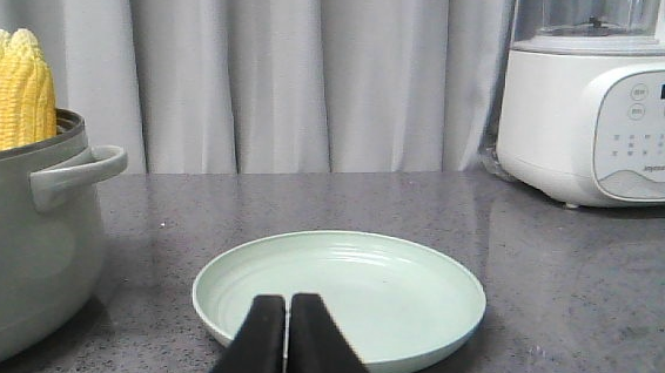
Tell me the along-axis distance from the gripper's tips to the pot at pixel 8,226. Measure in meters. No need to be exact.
Roughly 0.20 meters ahead of the tips.

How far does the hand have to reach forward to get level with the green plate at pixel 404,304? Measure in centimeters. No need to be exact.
Something like 26 centimeters.

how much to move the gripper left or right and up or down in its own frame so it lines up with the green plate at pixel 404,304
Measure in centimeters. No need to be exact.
Shift 9 centimeters right and 15 centimeters down.

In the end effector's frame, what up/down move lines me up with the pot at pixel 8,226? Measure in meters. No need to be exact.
It's 0.06 meters down in the gripper's frame.

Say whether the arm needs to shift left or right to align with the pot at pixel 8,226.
It's left for the pot at pixel 8,226.

